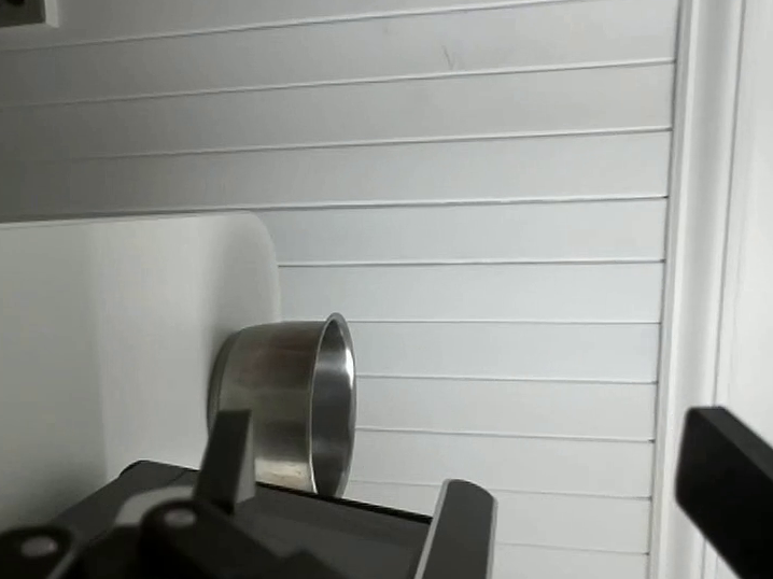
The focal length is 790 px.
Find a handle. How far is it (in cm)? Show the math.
Position in the image: (453, 551)
Edges: (424, 544), (493, 564)
Size in the image = √((493 − 424)² + (564 − 544)²) = 72 px
Actual size ≈ 2.5 cm
Distance from the camera = focal length × actual size / size in the image = 790 × 2.5 / 72 = 27.4 cm
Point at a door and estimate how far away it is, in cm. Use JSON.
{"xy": [335, 541], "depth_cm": 35.7}
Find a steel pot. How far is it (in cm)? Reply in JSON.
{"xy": [276, 405], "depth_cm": 55.0}
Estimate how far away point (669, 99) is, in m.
0.988
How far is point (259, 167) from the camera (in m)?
1.128
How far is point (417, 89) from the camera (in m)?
1.054
